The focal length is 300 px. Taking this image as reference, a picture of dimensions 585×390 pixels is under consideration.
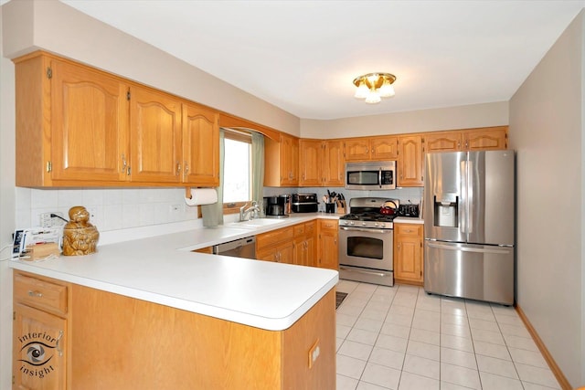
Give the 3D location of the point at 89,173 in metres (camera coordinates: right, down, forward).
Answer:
(-1.25, -0.13, 1.84)

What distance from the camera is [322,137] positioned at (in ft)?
15.1

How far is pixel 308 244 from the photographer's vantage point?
13.6 ft

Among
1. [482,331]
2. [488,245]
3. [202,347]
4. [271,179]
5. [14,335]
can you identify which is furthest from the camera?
[271,179]

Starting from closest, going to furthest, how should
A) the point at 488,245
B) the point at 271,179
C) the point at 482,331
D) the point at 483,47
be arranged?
the point at 483,47 < the point at 482,331 < the point at 488,245 < the point at 271,179

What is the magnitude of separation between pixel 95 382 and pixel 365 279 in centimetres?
327

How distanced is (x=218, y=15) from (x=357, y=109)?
2580mm

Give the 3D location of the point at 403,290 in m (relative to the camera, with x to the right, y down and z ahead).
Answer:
(1.41, 1.22, 3.80)

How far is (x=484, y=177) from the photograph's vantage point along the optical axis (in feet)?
10.7

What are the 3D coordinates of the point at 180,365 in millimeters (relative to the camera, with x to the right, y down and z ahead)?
(-443, 676, 1186)

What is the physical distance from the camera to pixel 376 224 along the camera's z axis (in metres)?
3.97

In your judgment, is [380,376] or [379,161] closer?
[380,376]

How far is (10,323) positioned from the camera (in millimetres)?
1754

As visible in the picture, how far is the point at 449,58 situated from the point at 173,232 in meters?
2.81

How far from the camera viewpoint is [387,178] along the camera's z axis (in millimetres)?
4215

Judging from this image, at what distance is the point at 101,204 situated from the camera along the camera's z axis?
87.4 inches

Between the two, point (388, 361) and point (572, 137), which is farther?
point (388, 361)

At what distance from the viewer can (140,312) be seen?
1289mm

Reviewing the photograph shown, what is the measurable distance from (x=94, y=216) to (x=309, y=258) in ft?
8.96

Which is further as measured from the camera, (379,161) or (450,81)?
(379,161)

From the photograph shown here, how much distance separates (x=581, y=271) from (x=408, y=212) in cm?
260

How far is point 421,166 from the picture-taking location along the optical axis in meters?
4.06

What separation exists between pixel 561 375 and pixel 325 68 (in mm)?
2799
